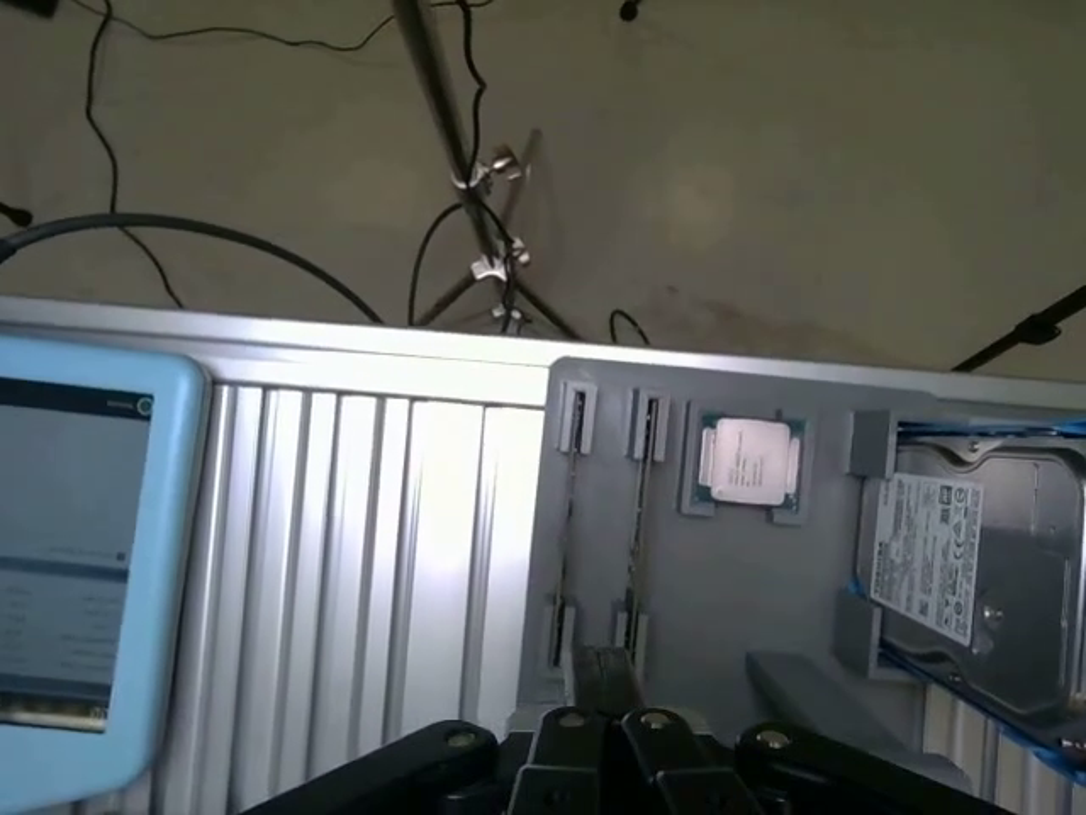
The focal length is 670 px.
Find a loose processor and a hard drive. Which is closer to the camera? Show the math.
Loose processor: pixel (745, 460), depth: about 33.5 cm
Hard drive: pixel (961, 569), depth: about 25.8 cm
Depths: 25.8 < 33.5
Answer: hard drive
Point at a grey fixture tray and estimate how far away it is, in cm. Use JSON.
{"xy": [798, 595], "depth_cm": 34.5}
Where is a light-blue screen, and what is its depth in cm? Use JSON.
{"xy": [75, 562], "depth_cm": 32.1}
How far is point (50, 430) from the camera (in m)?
0.323
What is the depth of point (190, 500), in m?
0.333
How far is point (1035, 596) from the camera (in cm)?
22.0
